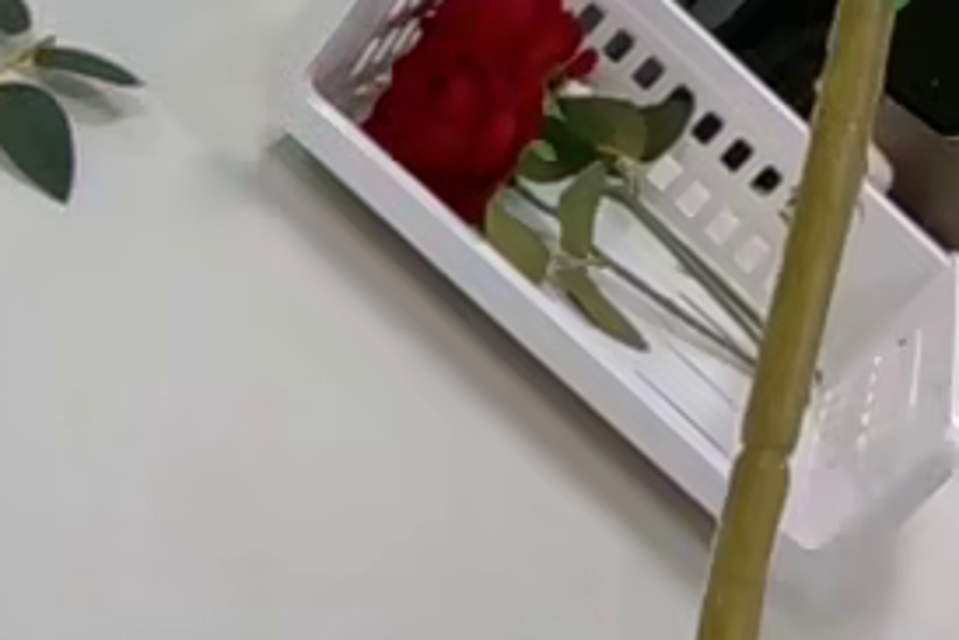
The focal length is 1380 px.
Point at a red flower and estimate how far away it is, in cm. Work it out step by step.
Location: (477, 85)
Opposite edges: (420, 38), (540, 123)
Apparent span = √((540 - 420)² + (123 - 38)²) = 147 px
Real span ≈ 7.5 cm
Depth = focal length × real span / apparent span = 1380 × 7.5 / 147 = 70.4 cm
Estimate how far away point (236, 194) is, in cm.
60.9
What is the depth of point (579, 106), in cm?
75.9
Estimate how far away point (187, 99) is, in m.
0.635
